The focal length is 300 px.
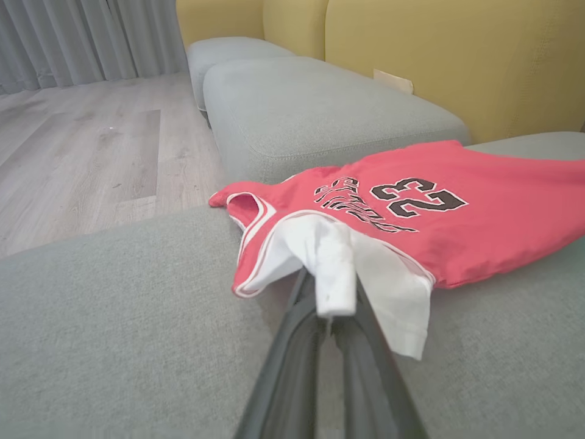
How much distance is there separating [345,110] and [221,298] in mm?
581

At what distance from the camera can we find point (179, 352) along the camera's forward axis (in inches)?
8.27

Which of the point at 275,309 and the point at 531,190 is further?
the point at 531,190

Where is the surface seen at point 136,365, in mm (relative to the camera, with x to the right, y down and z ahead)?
(-105, 99, 206)

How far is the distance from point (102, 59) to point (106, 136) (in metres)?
1.850

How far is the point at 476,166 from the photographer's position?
354 millimetres

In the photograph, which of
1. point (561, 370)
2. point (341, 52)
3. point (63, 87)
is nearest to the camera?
point (561, 370)

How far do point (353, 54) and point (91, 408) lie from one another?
4.539 feet

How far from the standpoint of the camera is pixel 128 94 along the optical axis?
2.558 meters

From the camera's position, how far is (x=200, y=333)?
0.724 feet

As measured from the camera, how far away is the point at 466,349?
0.186 meters

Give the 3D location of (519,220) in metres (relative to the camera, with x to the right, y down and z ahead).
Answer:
(0.215, 0.000, 0.258)

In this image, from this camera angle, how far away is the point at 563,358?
0.568ft

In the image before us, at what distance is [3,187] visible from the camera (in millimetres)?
1315

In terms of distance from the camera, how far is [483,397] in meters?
0.162

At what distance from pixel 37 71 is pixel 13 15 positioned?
17.68 inches

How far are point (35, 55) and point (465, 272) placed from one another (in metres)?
3.918

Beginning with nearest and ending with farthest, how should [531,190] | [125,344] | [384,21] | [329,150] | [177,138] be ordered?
[125,344], [531,190], [329,150], [384,21], [177,138]

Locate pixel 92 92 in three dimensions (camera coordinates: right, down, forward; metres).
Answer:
(-1.690, -1.080, 2.713)

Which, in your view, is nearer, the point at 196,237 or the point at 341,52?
the point at 196,237

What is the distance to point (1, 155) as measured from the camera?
1.621 m

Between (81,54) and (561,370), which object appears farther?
(81,54)

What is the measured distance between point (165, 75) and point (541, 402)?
12.029 ft
